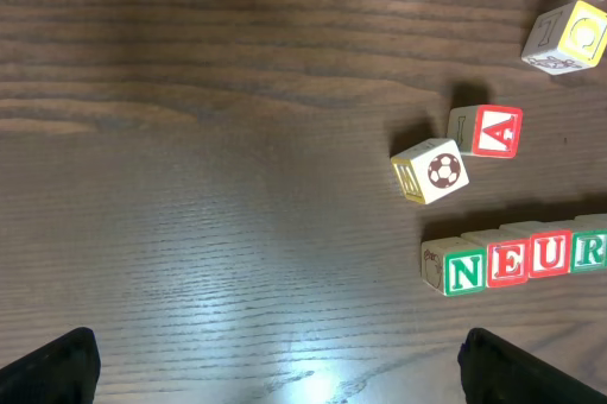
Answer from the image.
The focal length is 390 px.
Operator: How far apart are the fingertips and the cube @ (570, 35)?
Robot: 0.261 m
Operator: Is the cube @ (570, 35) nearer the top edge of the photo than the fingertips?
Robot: yes
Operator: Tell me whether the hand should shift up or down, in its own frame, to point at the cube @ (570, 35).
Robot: up
